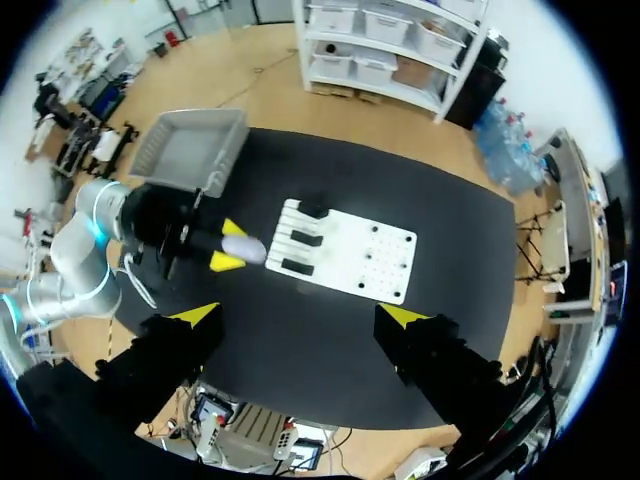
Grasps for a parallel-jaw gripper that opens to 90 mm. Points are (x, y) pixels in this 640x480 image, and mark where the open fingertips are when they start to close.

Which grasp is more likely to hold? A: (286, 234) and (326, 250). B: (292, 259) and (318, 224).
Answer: A

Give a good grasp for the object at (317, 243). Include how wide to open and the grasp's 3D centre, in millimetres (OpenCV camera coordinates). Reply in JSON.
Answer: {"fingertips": [[289, 230], [325, 249]], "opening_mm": 83, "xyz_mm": [0, 13, 427]}

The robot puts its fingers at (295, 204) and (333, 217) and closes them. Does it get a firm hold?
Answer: Yes

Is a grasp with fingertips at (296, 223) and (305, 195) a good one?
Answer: Yes

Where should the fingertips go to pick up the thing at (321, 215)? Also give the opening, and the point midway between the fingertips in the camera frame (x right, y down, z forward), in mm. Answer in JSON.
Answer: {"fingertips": [[310, 222], [317, 202]], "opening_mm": 47, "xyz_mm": [14, -44, 438]}

